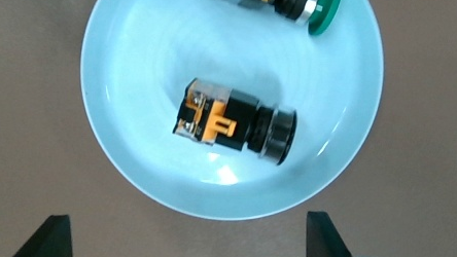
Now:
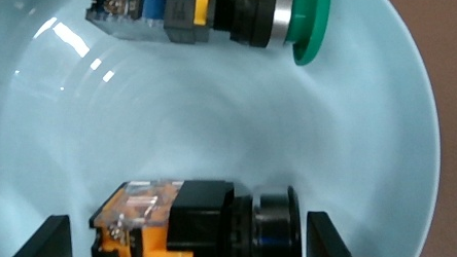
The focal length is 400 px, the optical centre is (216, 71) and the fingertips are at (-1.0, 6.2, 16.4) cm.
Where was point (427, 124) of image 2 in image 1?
[375, 90]
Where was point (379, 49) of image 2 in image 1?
[359, 39]
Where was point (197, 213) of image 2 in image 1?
[244, 104]
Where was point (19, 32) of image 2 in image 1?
out of view
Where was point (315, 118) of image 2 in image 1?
[311, 70]
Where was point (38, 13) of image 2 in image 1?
out of view
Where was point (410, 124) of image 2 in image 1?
[365, 88]
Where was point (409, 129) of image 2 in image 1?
[364, 90]
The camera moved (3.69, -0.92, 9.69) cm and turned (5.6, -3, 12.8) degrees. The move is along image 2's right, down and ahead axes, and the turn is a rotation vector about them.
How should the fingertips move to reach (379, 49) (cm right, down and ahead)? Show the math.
Same point in image 1: (359, 39)
Lens distortion: small
Without the rotation = (359, 39) rotated by (-5.6, 3, -12.8) degrees = (375, 44)
Shift in y = 44 − 49 = -5 px, too small to triangulate
Depth ≈ 15.5 cm
Right of the camera = (x − centre x) × depth / focal length = (379 − 216) × 15.5 / 400 = 6.3 cm
Down from the camera = (y − centre y) × depth / focal length = (49 − 71) × 15.5 / 400 = -0.9 cm
Offset = (right, down, depth) − fingertips = (6.3, -0.9, 15.5) − (-1.0, 6.2, 16.4) = (7.3, -7.1, -0.9) cm
If I closed now, would that point be between the fingertips? no
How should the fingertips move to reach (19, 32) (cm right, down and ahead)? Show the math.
Same point in image 1: out of view, so can't triangulate
Depth ≈ 15.3 cm
Right of the camera = (x − centre x) × depth / focal length = (19 − 216) × 15.3 / 400 = -7.5 cm
Down from the camera = (y − centre y) × depth / focal length = (32 − 71) × 15.3 / 400 = -1.5 cm
Offset = (right, down, depth) − fingertips = (-7.5, -1.5, 15.3) − (-1.0, 6.2, 16.4) = (-6.5, -7.7, -1.1) cm
If I closed now, would that point be between the fingertips? no
